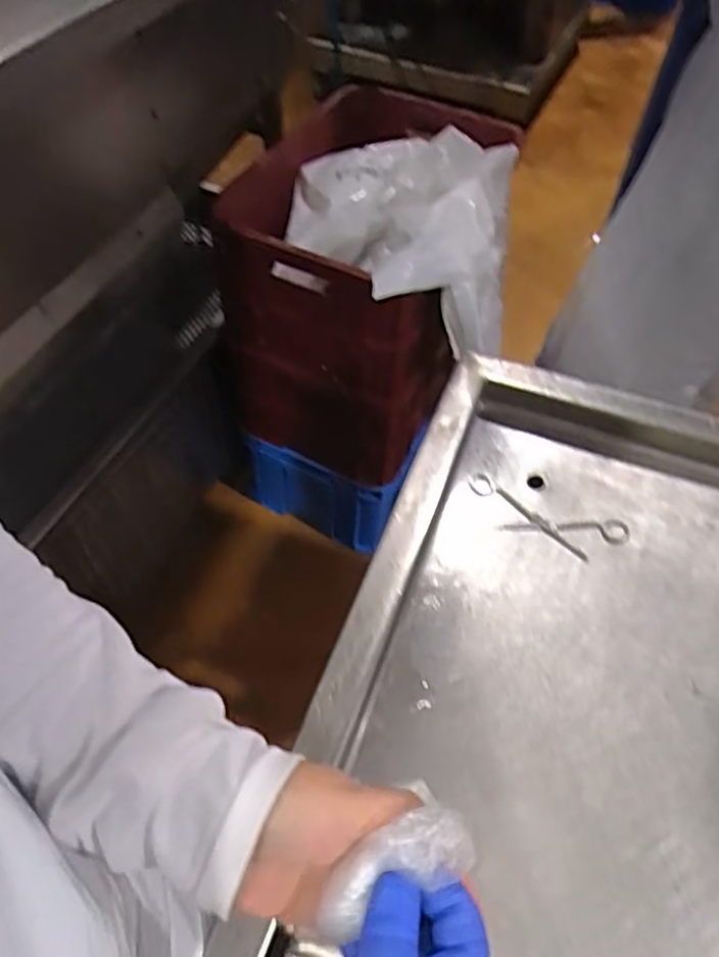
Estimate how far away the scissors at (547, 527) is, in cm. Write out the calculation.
Edges: (467, 482), (628, 539)
Actual span across the view ≈ 17.3 cm
Apparent span = √((628 - 467)² + (539 - 482)²) = 171 px
Focal length ≈ 690 px
Depth = focal length · actual span / apparent span = 690 · 17.3 / 171 = 69.8 cm
